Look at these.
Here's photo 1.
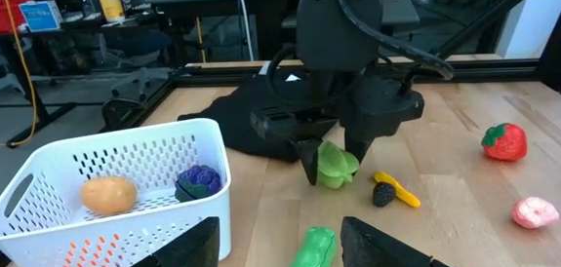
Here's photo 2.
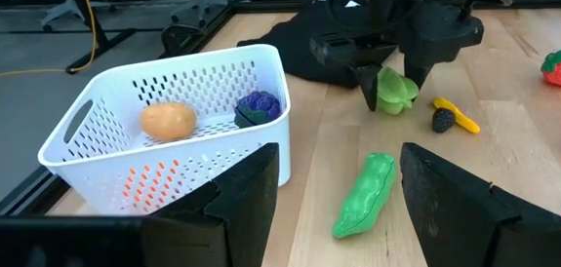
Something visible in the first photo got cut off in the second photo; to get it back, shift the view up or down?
Up

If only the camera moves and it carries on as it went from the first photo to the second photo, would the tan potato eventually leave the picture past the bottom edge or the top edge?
The top edge

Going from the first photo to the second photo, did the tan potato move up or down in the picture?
Up

